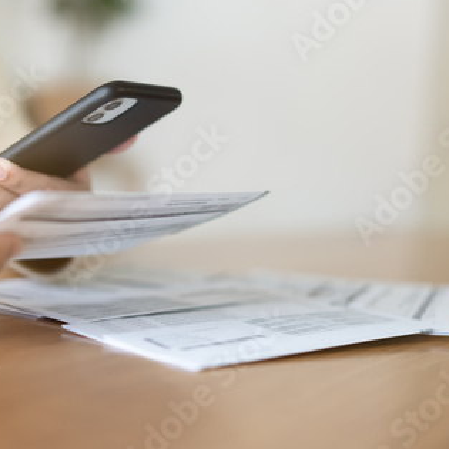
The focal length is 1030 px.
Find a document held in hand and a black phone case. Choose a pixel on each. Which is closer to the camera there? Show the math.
Document held in hand: pixel (106, 220), depth ≈ 64.9 cm
Black phone case: pixel (90, 138), depth ≈ 72.4 cm
Comparison: 64.9 < 72.4
Answer: document held in hand
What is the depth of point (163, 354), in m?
0.60
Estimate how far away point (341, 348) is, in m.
0.64
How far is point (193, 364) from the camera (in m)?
0.58
